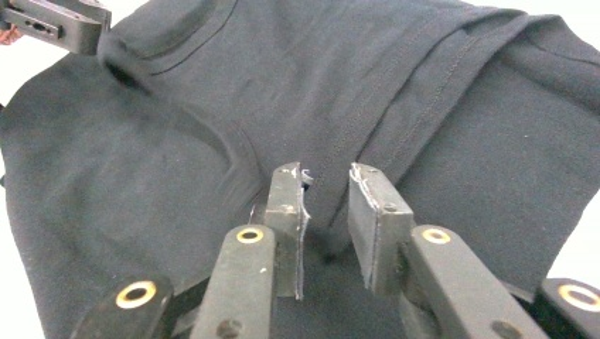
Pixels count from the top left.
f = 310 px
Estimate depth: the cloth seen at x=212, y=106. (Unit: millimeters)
Maybe 214 millimeters.
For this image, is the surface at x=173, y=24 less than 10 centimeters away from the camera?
No
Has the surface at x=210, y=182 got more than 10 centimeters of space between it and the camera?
Yes
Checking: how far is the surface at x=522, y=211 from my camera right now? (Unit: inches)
It's 5.6 inches away.
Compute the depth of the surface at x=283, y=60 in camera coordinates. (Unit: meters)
0.221 meters or so.
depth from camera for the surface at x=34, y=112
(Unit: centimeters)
Approximately 23.6 centimeters.
